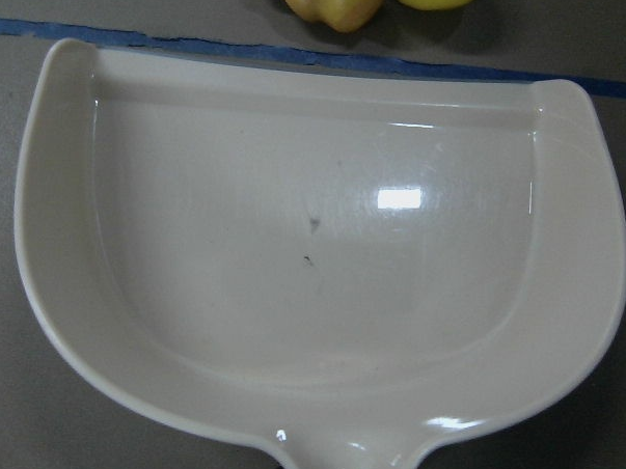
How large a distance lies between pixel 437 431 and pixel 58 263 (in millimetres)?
155

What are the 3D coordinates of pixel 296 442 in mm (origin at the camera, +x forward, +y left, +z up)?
(160, 5, -69)

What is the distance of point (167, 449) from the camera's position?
193 millimetres

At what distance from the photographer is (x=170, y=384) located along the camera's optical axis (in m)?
0.179

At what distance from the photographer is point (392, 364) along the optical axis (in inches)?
7.75

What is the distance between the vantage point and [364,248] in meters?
0.212

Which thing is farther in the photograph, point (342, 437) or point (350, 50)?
point (350, 50)

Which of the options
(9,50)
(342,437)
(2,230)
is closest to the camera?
(342,437)

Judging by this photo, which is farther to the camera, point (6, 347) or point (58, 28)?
point (58, 28)

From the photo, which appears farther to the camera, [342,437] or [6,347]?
[6,347]

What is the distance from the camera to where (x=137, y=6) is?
0.805 feet

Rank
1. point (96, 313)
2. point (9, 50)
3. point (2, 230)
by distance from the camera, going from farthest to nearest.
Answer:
point (9, 50), point (2, 230), point (96, 313)

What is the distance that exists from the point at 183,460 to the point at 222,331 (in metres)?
0.053

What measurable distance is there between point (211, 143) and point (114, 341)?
0.311 feet

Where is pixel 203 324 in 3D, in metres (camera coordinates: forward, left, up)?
(0.197, 0.044, -0.037)

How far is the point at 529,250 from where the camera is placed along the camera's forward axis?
0.221 metres

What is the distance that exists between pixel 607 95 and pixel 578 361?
15.2cm

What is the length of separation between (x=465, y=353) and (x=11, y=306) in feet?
0.627

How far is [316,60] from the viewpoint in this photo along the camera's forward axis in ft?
0.807

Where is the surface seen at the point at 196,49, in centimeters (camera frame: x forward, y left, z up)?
(24.2, 5.8, 9.3)

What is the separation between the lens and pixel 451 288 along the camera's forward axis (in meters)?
0.210

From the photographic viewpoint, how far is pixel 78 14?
241 mm

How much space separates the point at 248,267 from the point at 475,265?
0.329 feet
